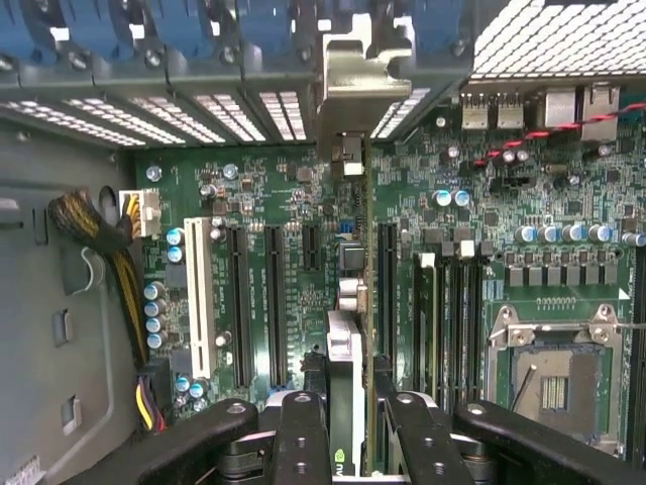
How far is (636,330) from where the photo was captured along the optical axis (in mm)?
221

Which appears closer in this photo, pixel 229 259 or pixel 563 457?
pixel 563 457

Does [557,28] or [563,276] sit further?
[563,276]

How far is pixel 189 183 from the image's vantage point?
217mm

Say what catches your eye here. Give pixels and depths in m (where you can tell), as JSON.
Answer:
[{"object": "CPU socket", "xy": [555, 375], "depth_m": 0.223}, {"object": "gpu", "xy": [346, 345]}]

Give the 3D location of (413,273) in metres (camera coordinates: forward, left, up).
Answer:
(0.220, -0.050, -0.014)

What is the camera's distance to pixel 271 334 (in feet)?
0.73

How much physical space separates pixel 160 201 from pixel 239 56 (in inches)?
5.24

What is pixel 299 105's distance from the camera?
0.14m

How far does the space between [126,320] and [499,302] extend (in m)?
0.21

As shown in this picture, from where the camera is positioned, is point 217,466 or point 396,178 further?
point 396,178

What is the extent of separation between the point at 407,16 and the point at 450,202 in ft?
0.42

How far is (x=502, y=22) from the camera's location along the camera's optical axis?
0.401ft

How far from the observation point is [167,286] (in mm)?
220

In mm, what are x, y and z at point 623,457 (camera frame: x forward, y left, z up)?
(229, -176, -122)

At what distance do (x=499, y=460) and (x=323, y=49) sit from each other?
0.11 metres

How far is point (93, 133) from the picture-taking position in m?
0.16

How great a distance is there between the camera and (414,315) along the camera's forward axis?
0.22m
